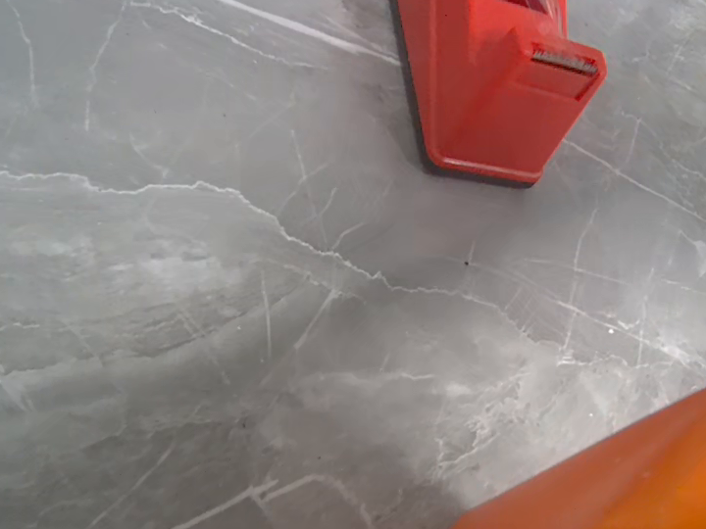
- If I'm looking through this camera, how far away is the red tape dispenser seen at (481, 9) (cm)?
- About 27.9cm
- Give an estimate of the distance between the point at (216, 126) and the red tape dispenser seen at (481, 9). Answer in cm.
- About 11.7cm
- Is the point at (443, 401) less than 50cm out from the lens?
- Yes
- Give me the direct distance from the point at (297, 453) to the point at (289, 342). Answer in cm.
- About 3.8cm
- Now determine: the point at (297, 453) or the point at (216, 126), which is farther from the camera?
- The point at (216, 126)
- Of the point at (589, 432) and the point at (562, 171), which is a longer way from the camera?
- The point at (562, 171)
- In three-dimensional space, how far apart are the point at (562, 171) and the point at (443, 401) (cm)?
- About 14.8cm
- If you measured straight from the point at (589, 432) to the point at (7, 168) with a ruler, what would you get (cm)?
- About 23.5cm
